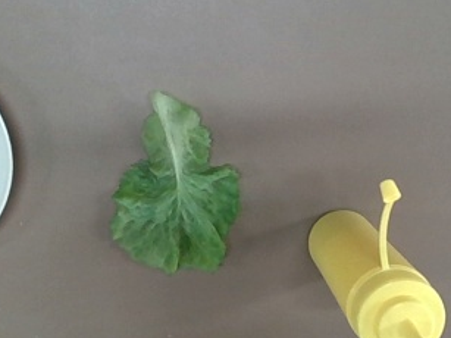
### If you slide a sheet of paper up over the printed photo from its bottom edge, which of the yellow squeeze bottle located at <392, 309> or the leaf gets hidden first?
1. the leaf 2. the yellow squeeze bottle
2

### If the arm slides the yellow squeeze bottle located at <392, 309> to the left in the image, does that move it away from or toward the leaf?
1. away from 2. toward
2

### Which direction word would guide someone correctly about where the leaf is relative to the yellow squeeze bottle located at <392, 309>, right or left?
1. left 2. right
1

